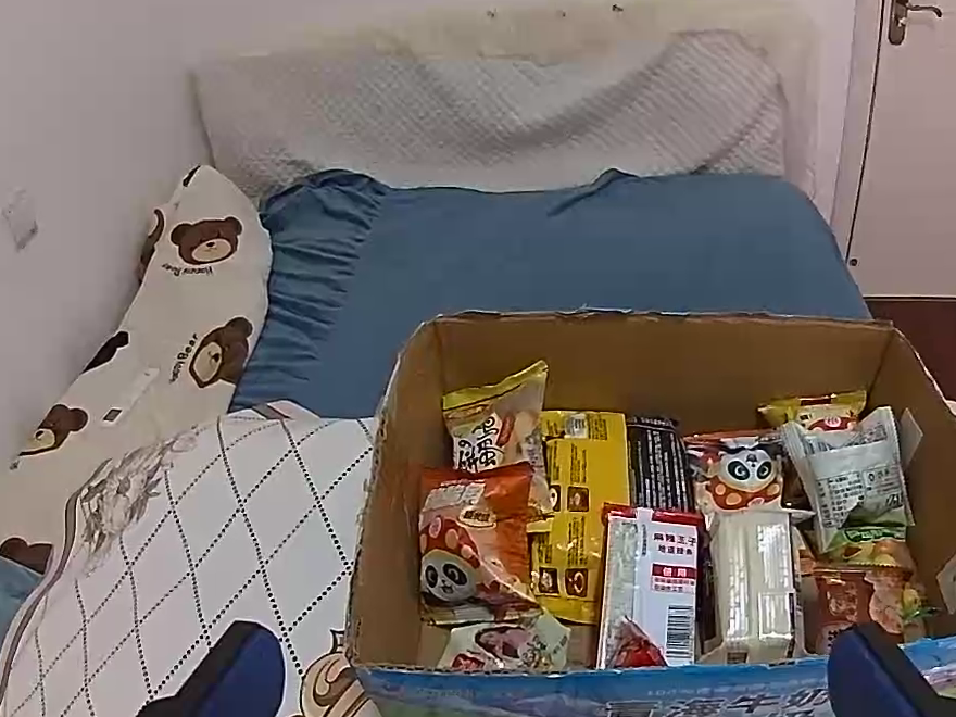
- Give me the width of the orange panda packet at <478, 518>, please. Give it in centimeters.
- 5.8 centimeters
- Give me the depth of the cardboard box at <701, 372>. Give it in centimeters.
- 44.2 centimeters
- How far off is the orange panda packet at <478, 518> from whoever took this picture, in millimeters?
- 341 millimeters
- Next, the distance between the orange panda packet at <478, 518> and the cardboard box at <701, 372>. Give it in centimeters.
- 19.1 centimeters
